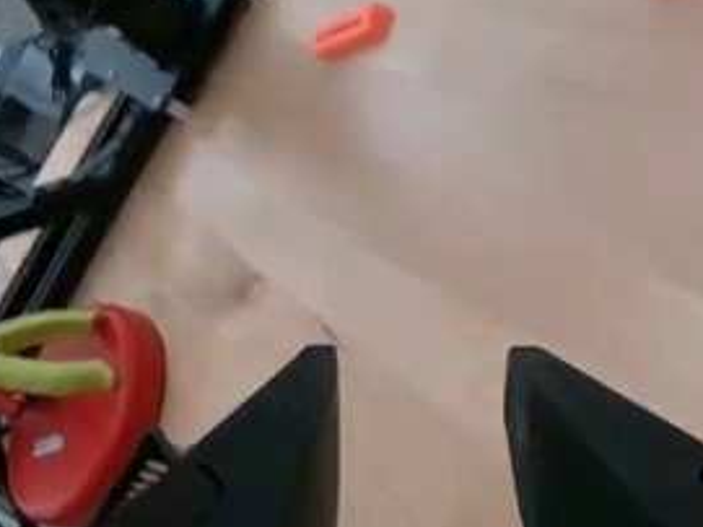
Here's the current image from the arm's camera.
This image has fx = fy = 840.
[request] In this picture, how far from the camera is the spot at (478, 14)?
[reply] approximately 0.458 metres
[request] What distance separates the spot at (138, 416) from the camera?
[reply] approximately 0.516 metres
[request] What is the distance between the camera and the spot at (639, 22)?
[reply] approximately 0.380 metres
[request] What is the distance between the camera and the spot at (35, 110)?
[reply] approximately 2.887 metres
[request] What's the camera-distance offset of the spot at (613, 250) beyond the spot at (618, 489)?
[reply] approximately 0.274 metres
